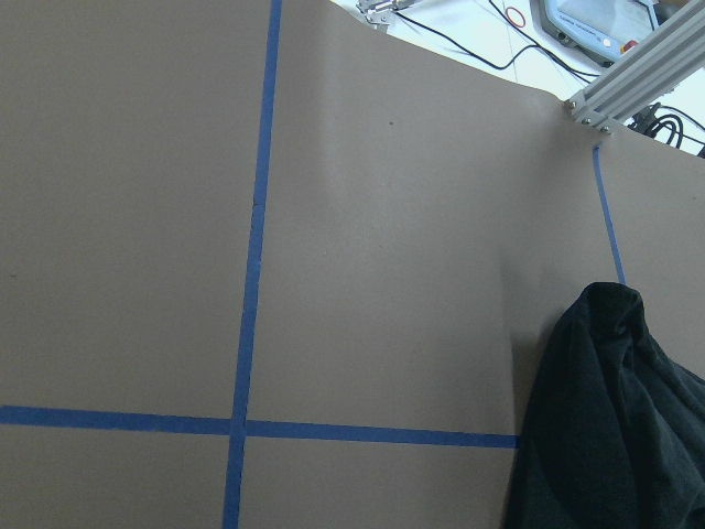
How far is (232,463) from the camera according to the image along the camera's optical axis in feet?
1.04

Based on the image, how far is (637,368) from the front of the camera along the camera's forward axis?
17.63 inches

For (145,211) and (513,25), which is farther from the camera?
(513,25)

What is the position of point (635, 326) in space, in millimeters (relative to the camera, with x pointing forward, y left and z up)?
(420, -232, -49)

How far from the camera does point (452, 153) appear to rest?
507 millimetres

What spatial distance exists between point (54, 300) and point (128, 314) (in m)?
0.04

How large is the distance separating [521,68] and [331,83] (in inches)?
18.32

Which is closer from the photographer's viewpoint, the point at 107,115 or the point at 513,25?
the point at 107,115

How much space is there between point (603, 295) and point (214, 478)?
32.7cm

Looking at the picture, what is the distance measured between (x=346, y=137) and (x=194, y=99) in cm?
13.1

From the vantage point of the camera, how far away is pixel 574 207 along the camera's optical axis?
55.9cm

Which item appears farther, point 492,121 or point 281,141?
point 492,121

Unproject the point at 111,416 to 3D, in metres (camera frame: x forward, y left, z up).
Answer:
(0.300, 0.141, -0.087)

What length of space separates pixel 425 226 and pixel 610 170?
302mm

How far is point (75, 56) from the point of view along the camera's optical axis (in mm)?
374

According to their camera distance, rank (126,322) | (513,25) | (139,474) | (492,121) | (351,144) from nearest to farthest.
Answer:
(139,474)
(126,322)
(351,144)
(492,121)
(513,25)

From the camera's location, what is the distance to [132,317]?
1.065 ft

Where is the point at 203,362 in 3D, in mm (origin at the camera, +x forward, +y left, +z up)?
(333, 97, -62)

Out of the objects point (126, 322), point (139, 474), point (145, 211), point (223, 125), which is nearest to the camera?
point (139, 474)

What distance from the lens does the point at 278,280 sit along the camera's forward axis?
0.38 metres

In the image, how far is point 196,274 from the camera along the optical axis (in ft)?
1.16

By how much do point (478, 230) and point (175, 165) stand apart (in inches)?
10.78

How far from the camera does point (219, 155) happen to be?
39.5 cm
